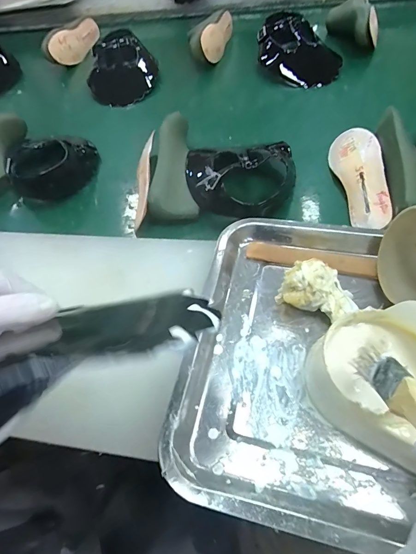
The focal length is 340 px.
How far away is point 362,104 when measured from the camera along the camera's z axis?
61.4 cm

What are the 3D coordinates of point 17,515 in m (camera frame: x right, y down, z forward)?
(-0.187, 0.235, 0.337)

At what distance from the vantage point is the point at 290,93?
2.179 feet

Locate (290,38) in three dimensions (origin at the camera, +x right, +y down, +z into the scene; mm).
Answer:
(166, -483, 688)

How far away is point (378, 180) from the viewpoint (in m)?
0.461

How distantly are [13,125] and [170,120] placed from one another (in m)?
0.320

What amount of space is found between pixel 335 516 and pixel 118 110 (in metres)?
0.767

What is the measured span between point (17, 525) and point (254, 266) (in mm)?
347

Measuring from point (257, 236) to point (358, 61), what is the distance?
1.778 feet

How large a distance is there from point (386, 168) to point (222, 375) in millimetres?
355

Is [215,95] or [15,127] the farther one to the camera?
[215,95]

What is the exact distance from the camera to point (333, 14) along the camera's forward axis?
75.1 cm

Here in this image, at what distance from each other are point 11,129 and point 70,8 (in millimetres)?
599

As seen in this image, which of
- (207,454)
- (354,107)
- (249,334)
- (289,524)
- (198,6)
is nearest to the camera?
(289,524)

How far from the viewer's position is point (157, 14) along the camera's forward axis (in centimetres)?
93.5

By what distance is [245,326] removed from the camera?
0.350m

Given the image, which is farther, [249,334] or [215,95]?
[215,95]

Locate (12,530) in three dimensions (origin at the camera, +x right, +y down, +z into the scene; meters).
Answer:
(-0.180, 0.234, 0.315)

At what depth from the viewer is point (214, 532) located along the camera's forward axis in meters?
0.364

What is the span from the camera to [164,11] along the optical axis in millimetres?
924

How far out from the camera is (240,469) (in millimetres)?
279

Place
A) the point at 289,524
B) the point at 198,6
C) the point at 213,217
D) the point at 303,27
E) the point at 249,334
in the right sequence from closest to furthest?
the point at 289,524 → the point at 249,334 → the point at 213,217 → the point at 303,27 → the point at 198,6

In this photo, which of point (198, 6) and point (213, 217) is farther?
point (198, 6)
